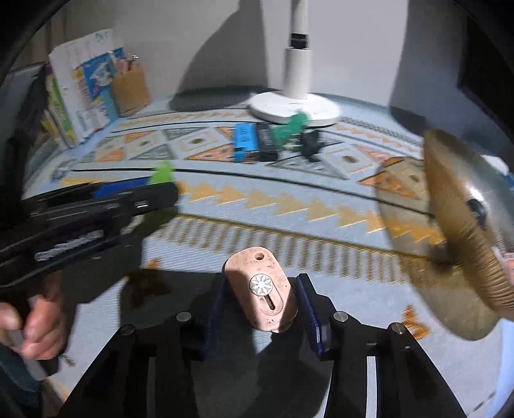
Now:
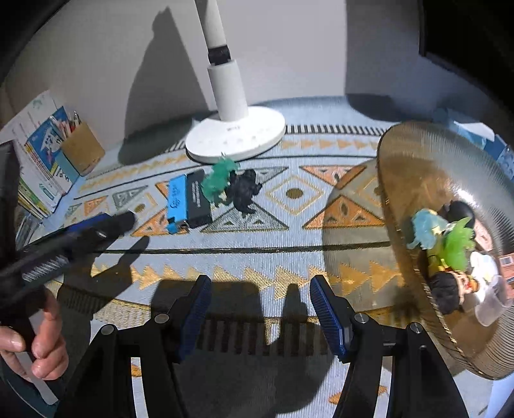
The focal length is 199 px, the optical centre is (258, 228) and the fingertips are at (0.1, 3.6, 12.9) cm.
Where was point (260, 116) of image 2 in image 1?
[319, 101]
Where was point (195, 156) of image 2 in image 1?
[260, 114]
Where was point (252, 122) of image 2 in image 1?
[312, 104]
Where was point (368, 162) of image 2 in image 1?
[405, 157]
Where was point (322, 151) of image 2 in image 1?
[369, 139]
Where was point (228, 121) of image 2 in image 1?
[291, 97]
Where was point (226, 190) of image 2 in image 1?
[299, 138]
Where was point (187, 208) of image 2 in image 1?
[257, 143]
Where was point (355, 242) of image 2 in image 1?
[399, 204]
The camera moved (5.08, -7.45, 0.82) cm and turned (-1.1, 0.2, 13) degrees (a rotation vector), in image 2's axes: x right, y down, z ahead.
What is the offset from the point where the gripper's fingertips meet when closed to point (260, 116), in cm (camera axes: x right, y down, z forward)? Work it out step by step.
Same point in image 1: (319, 101)
Lens distortion: too large to triangulate
Depth ≈ 28.3 cm
Right of the camera ≈ 0.2 cm
Down from the camera ≈ -18.0 cm
From the fingertips = (right, down, depth) - fingertips = (0.2, -18.0, 28.3) - (0.1, 3.6, 12.9) = (0.1, -21.6, 15.4) cm
Between the fingers? no
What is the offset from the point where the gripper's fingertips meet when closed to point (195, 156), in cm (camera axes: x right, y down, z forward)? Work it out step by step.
Same point in image 1: (260, 114)
Lens distortion: too large to triangulate
Depth ≈ 25.6 cm
Right of the camera ≈ -8.9 cm
Down from the camera ≈ -10.0 cm
From the fingertips = (right, down, depth) - fingertips = (-8.9, -10.0, 25.6) - (0.1, 3.6, 12.9) = (-9.0, -13.6, 12.7) cm
Between the fingers? no
